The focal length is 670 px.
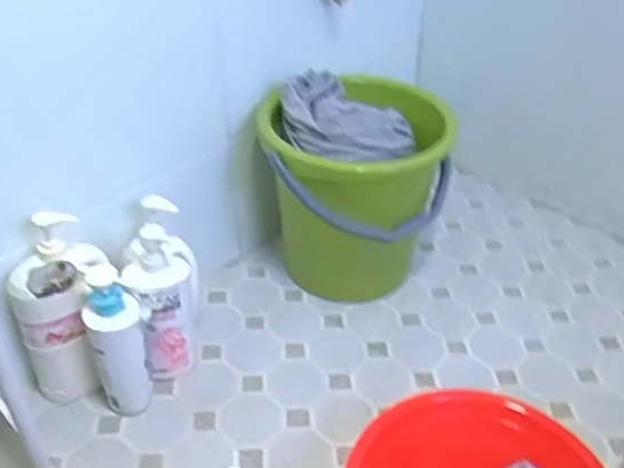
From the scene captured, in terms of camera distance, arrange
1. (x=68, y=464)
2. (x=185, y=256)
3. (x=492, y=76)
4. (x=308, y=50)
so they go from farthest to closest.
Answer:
1. (x=492, y=76)
2. (x=308, y=50)
3. (x=185, y=256)
4. (x=68, y=464)

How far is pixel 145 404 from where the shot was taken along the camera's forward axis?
39.53 inches

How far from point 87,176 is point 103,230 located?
96 mm

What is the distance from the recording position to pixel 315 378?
3.483 feet

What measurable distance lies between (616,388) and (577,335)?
0.395 ft

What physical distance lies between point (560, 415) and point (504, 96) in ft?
3.286

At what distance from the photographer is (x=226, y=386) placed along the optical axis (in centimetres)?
105.0

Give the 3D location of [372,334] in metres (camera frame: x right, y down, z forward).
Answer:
(0.105, 0.173, 1.145)

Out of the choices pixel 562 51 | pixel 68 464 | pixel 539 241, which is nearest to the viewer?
pixel 68 464

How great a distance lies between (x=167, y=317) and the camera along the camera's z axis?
3.210 ft

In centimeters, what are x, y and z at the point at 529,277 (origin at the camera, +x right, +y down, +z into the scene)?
(42.2, 8.5, 127.3)

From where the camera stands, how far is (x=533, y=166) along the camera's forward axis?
186.9cm

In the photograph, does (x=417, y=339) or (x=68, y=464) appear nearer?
(x=68, y=464)

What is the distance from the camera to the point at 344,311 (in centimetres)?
119.2

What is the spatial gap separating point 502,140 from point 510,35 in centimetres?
34.0

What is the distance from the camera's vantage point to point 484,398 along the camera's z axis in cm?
89.3

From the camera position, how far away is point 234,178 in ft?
3.947

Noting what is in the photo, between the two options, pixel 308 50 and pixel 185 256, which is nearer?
pixel 185 256

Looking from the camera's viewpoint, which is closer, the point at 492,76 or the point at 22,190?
the point at 22,190

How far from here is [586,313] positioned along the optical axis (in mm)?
1196

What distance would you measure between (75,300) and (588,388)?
31.55 inches

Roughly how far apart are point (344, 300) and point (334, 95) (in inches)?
14.15

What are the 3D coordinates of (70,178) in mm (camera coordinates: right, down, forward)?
(-400, -93, 1128)
